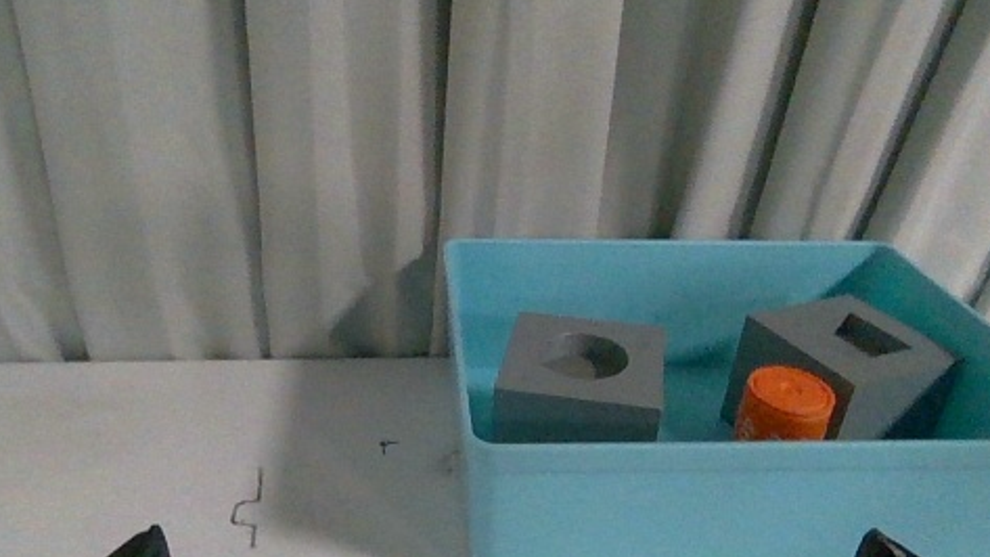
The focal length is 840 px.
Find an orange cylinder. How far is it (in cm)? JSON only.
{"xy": [788, 403], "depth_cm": 44.9}
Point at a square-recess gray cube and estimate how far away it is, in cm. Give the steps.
Pixel: (578, 382)
Opposite edges: (497, 376), (662, 376)
Apparent size = 662 - 497 = 165 px
Physical size ~ 8.8 cm
Distance from the camera = focal length * physical size / apparent size = 840 * 8.8 / 165 = 44.8 cm
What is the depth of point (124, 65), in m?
0.504
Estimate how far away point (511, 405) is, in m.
0.440
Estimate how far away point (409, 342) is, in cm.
63.4
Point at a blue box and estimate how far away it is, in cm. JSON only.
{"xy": [691, 509], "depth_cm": 40.1}
